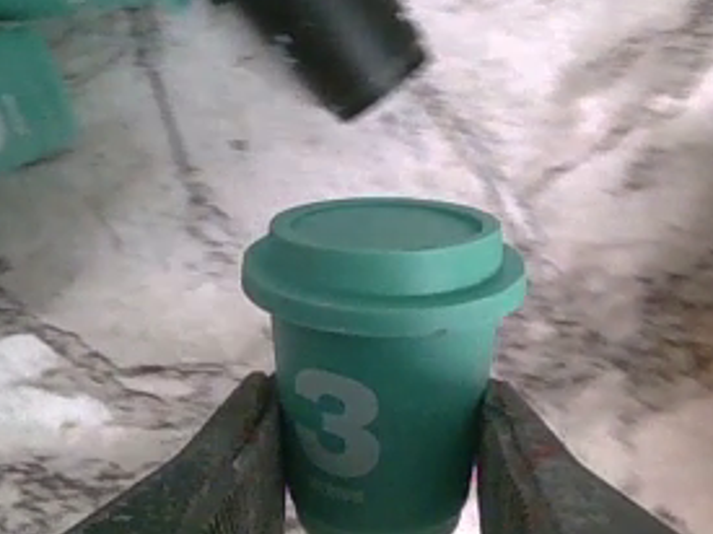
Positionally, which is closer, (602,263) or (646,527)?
(646,527)

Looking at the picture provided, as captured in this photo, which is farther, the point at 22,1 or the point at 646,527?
the point at 22,1

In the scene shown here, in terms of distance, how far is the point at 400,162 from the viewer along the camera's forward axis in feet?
0.741

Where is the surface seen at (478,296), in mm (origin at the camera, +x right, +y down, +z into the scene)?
(14, 4, 120)

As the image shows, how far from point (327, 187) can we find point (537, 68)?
5.5cm

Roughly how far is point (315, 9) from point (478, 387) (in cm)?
9.5

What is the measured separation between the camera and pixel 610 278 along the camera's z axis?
9.04 inches

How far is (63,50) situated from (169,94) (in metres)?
0.024

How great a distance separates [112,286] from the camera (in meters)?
0.218

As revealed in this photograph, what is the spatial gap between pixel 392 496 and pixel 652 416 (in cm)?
11.5

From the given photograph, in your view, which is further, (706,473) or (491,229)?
(706,473)

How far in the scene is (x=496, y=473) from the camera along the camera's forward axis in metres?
0.123

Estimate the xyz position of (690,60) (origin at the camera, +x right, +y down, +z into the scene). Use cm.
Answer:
(7.8, -4.8, 23.4)

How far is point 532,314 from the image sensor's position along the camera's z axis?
22.7cm

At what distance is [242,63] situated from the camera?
22.3 centimetres

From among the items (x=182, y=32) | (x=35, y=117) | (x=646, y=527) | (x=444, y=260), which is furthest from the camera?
(x=182, y=32)

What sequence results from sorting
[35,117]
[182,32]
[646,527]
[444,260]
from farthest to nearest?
[182,32] > [35,117] > [444,260] > [646,527]

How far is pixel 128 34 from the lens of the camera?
22.1 cm

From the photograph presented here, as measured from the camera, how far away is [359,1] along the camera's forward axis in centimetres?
19.8

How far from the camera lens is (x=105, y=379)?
0.218 m

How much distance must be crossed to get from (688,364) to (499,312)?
124 mm

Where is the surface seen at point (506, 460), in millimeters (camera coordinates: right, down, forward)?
(17, 22, 115)
